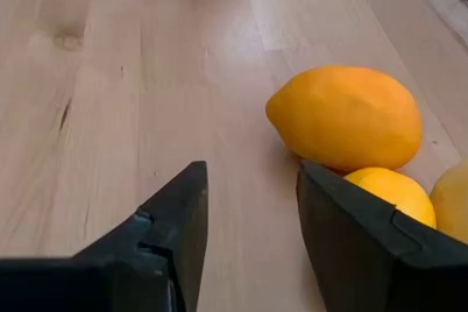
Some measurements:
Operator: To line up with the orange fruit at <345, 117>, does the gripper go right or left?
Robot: Right.
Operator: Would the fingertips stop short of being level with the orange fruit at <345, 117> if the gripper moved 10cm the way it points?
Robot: No.
